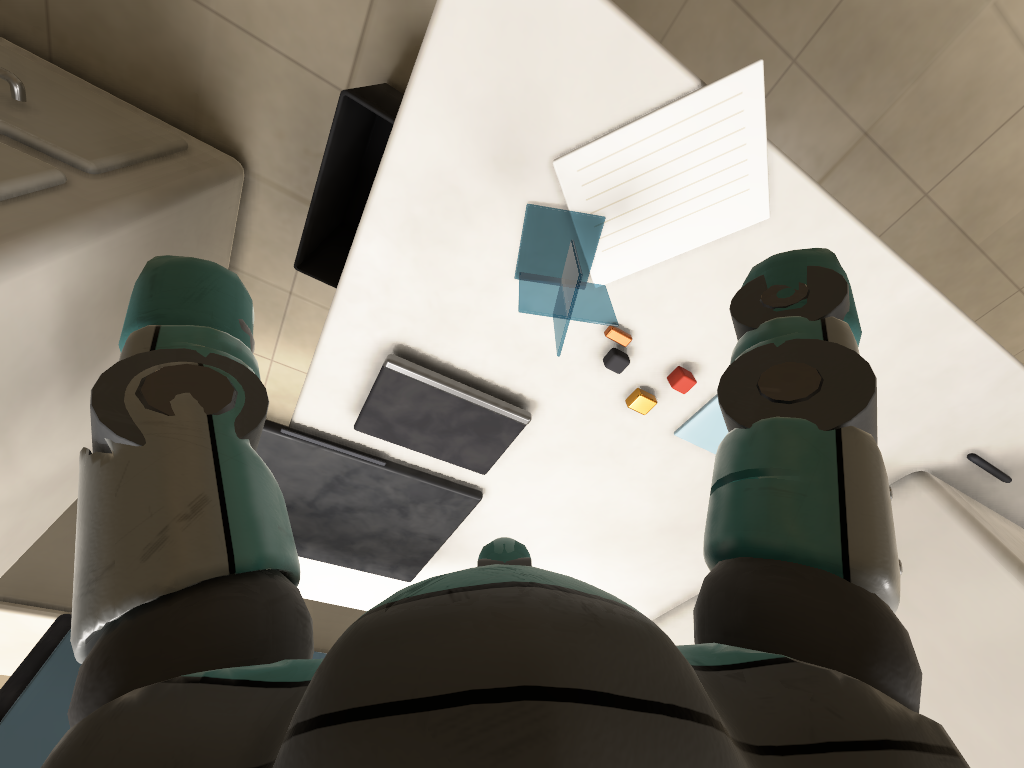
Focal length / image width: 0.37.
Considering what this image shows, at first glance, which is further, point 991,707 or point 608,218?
point 991,707

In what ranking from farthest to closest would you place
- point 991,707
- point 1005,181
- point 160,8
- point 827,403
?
1. point 1005,181
2. point 160,8
3. point 991,707
4. point 827,403

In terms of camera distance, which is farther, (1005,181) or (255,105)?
(1005,181)

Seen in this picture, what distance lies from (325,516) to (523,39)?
738 millimetres

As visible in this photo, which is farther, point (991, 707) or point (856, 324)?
point (991, 707)

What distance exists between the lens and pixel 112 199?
719 mm

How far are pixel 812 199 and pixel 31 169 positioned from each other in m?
1.109

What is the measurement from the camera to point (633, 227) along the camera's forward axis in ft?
1.472

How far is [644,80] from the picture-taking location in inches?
14.67

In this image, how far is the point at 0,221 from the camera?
0.575 m

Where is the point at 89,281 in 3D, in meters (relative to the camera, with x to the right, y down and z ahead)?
(-0.722, -0.175, 0.699)

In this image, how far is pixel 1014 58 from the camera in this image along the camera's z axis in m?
0.992

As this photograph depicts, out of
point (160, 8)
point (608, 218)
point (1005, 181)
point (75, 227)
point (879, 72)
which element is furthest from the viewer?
point (1005, 181)

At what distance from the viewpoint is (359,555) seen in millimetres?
813

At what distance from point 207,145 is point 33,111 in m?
0.315

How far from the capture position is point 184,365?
0.069m

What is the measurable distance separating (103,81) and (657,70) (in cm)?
132.1

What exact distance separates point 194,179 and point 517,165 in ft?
2.902

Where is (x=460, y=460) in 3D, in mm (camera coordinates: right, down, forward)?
(-81, 120, 641)

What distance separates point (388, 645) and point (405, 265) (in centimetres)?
48.3

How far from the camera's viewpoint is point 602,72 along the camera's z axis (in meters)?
0.368

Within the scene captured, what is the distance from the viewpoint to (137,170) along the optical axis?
81.1 cm

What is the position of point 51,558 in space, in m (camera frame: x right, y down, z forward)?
(-1.164, 0.441, 1.034)
